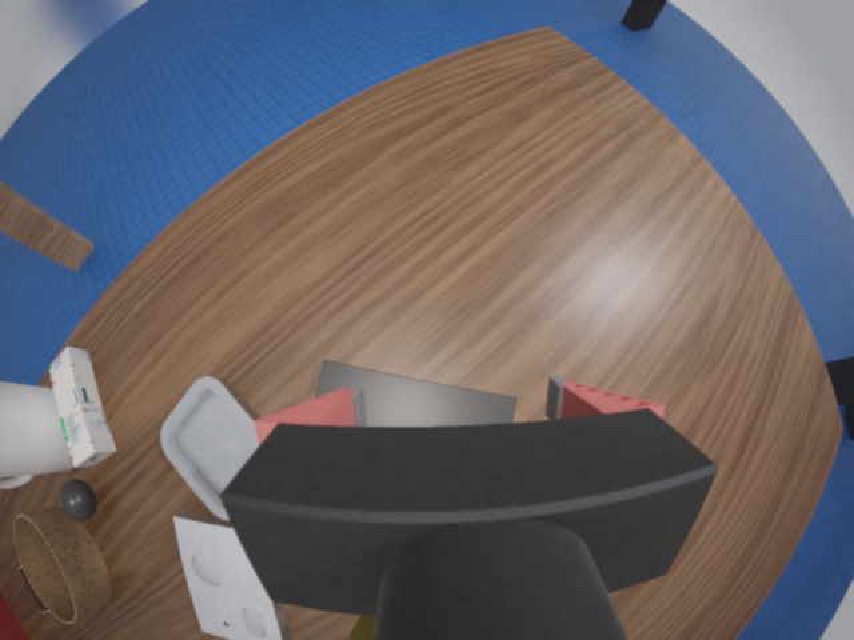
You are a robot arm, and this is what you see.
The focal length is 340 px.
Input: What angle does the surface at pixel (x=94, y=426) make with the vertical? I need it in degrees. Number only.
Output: 1
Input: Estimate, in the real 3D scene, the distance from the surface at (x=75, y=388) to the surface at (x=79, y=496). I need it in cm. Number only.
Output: 9.6
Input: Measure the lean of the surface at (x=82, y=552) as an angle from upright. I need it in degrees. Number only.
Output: 0
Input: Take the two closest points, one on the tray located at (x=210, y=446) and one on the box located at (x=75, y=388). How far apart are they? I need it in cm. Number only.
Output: 7.5
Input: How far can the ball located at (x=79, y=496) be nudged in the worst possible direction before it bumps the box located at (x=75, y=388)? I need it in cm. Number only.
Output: 1.8
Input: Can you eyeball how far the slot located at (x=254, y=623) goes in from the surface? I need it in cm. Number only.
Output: 0.6
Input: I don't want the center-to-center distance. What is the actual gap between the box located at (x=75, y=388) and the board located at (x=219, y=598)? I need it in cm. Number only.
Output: 8.8
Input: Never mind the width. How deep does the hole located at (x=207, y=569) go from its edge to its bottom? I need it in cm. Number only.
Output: 0.4
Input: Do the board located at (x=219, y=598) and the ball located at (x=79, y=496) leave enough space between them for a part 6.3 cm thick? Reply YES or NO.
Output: YES
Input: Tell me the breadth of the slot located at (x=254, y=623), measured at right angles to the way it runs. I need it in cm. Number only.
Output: 1.8
